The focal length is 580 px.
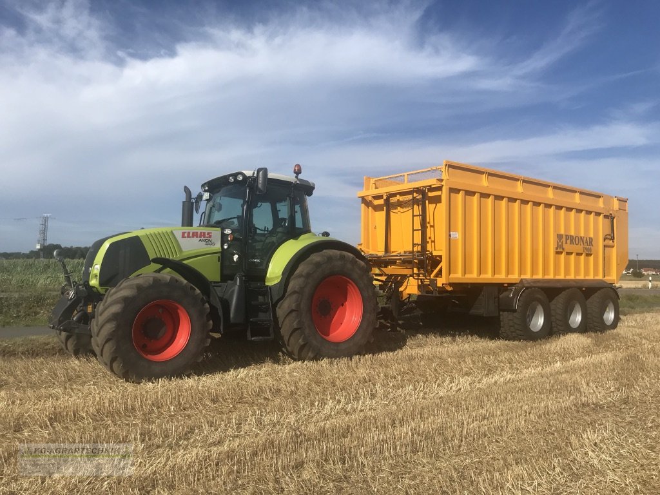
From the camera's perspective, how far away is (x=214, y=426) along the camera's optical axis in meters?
4.68

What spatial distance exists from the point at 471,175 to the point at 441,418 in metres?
5.62

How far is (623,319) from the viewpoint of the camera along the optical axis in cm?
1389

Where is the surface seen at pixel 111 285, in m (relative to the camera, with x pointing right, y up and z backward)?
(-2.48, -0.44, -6.56)

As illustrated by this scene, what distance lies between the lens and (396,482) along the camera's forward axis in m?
3.56

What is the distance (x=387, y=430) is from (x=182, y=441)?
1.57 metres

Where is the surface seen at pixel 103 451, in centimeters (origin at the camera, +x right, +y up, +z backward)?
(-160, -144, -408)

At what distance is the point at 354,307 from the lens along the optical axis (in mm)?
7988

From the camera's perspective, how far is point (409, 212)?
9875 millimetres

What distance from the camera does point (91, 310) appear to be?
21.7 ft

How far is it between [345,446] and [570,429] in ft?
6.10

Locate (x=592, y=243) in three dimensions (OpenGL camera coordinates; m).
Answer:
(5.47, 0.07, -12.05)

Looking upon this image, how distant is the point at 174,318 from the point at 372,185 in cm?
537

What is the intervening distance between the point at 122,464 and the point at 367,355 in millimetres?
4530

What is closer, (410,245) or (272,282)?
(272,282)

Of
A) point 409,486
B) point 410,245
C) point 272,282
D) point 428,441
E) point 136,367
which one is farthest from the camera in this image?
point 410,245

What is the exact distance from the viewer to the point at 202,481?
140 inches

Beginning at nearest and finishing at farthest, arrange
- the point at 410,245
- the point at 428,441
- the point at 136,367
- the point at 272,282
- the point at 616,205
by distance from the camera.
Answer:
the point at 428,441 < the point at 136,367 < the point at 272,282 < the point at 410,245 < the point at 616,205

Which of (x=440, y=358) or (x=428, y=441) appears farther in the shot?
(x=440, y=358)

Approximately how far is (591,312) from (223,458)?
381 inches

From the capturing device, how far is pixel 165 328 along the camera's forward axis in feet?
20.7

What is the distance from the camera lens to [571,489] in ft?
11.4

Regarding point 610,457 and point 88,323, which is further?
point 88,323
